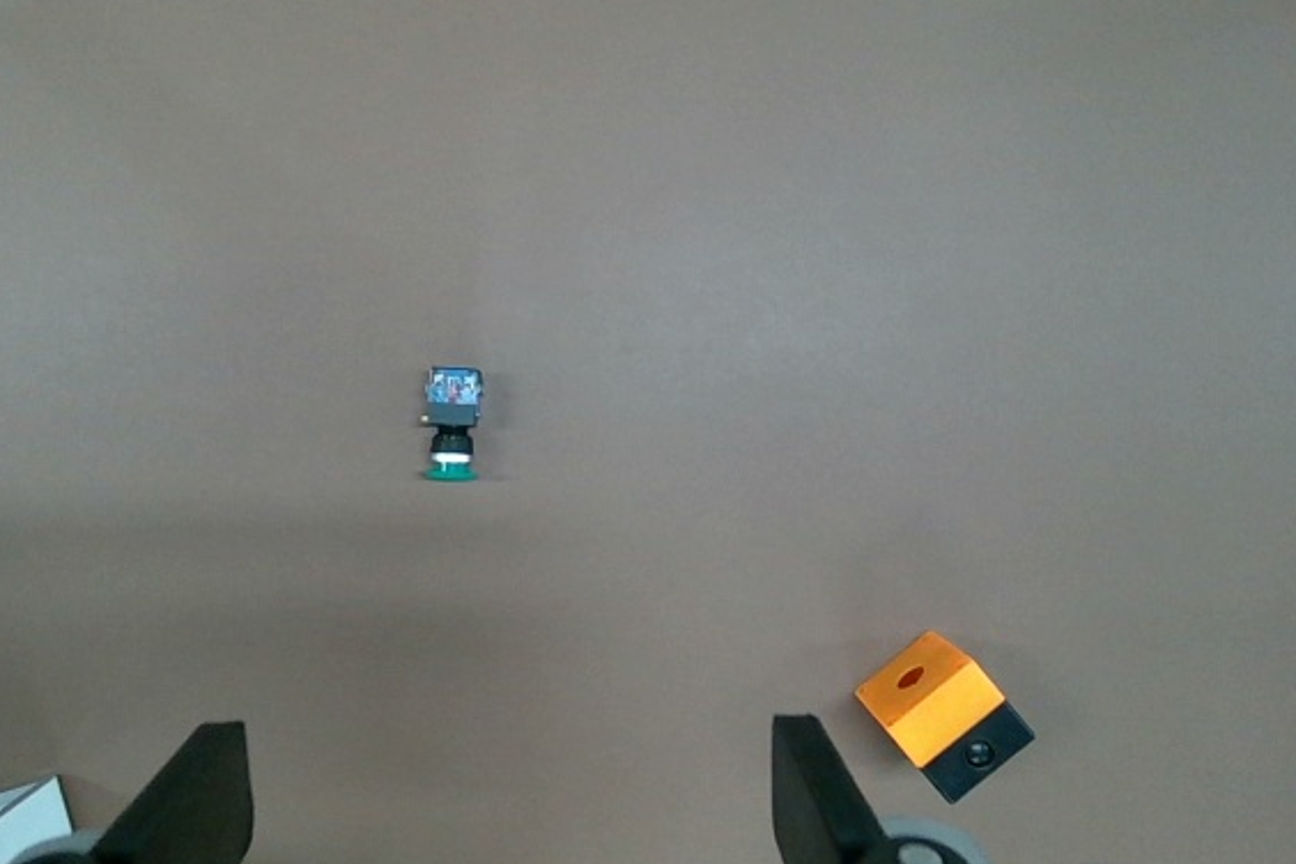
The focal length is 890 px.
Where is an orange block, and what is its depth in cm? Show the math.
Pixel: (929, 695)
Edge pixels: (887, 730), (972, 661)
Span in the image = √((972 - 887)² + (730 - 661)²) = 109 px
Physical span ≈ 7.0 cm
Distance = focal length · physical span / span in the image = 890 · 7.0 / 109 = 57.2 cm
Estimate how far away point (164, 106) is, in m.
0.641
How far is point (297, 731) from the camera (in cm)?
65.0
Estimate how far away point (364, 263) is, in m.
0.640
